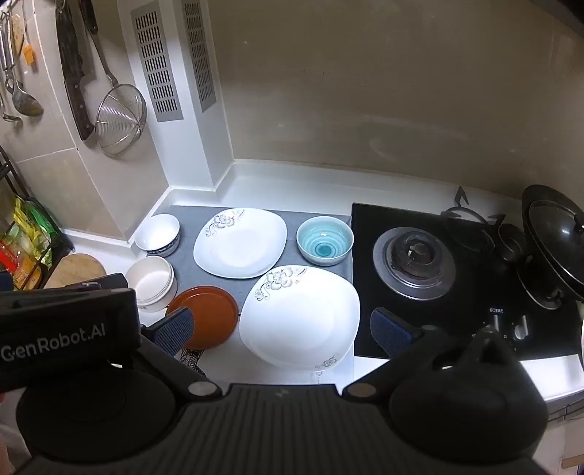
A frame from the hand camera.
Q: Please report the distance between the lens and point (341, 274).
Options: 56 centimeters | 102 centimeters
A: 56 centimeters
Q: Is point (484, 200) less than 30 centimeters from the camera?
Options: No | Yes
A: No
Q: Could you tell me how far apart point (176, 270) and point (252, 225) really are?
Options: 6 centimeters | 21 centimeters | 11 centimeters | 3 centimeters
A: 21 centimeters
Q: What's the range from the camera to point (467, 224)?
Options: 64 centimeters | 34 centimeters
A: 64 centimeters
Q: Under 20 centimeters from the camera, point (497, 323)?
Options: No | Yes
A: No
